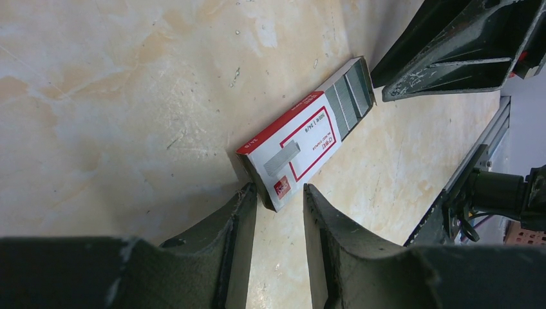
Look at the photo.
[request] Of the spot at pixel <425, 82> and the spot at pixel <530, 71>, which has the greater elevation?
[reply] the spot at pixel <530, 71>
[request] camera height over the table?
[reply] 4.7 inches
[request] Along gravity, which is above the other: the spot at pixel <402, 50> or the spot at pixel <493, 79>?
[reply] the spot at pixel <493, 79>
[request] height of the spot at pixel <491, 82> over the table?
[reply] 2.9 inches
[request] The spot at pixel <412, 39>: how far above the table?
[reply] 1.2 inches
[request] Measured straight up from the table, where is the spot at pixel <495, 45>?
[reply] 2.9 inches
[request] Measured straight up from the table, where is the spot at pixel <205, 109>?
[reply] 0.0 inches
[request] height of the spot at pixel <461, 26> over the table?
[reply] 2.5 inches
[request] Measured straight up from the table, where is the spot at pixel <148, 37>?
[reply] 0.0 inches
